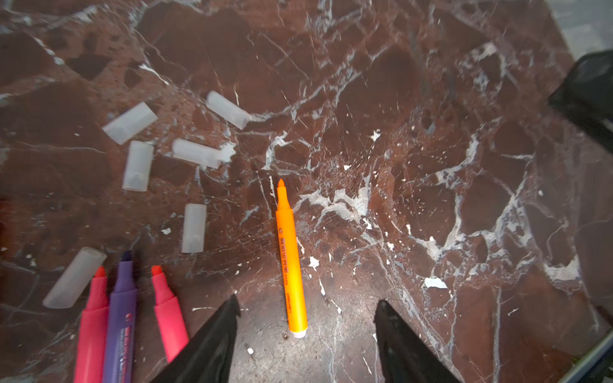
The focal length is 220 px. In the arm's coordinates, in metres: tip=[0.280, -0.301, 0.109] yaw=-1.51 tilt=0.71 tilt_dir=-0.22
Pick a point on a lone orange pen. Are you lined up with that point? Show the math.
Lone orange pen: pixel (290, 259)
Going straight down, the gripper lands at: (276, 277)
Gap right in the picture ~ 0.010 m
Gap up in the picture ~ 0.015 m
Picture right, in the arm's axes = (cos(yaw), sin(yaw)) = (cos(-1.51), sin(-1.51)) = (0.061, -0.998)
Picture up, in the arm's axes = (-sin(yaw), cos(yaw)) = (0.998, 0.061)
Move = gap right * picture right + gap up * picture up = 0.010 * (0.061, -0.998) + 0.015 * (0.998, 0.061) = (0.016, -0.009) m
Target = tip + move = (0.280, -0.301) + (0.016, -0.009) = (0.296, -0.310) m
Length of the move = sqrt(0.016**2 + (-0.009)**2) = 0.018 m
Lined up (within 0.02 m)? 0.018 < 0.02, so yes
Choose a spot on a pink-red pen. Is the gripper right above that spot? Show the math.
Pink-red pen: pixel (94, 318)
Going straight down, the gripper lands at: (276, 277)
Gap right in the picture ~ -0.125 m
Gap up in the picture ~ -0.018 m
Picture right, in the arm's axes = (cos(yaw), sin(yaw)) = (cos(-1.51), sin(-1.51)) = (0.061, -0.998)
Picture up, in the arm's axes = (-sin(yaw), cos(yaw)) = (0.998, 0.061)
Move = gap right * picture right + gap up * picture up = -0.125 * (0.061, -0.998) + (-0.018) * (0.998, 0.061) = (-0.026, 0.124) m
Target = tip + move = (0.280, -0.301) + (-0.026, 0.124) = (0.254, -0.177) m
Length of the move = sqrt((-0.026)**2 + 0.124**2) = 0.127 m
Lined up (within 0.02 m)? 0.127 >= 0.02, so no
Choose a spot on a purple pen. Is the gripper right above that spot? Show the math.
Purple pen: pixel (120, 315)
Going straight down, the gripper lands at: (276, 277)
Gap right in the picture ~ -0.110 m
Gap up in the picture ~ -0.018 m
Picture right, in the arm's axes = (cos(yaw), sin(yaw)) = (cos(-1.51), sin(-1.51)) = (0.061, -0.998)
Picture up, in the arm's axes = (-sin(yaw), cos(yaw)) = (0.998, 0.061)
Move = gap right * picture right + gap up * picture up = -0.110 * (0.061, -0.998) + (-0.018) * (0.998, 0.061) = (-0.025, 0.109) m
Target = tip + move = (0.280, -0.301) + (-0.025, 0.109) = (0.255, -0.192) m
Length of the move = sqrt((-0.025)**2 + 0.109**2) = 0.112 m
Lined up (within 0.02 m)? 0.112 >= 0.02, so no
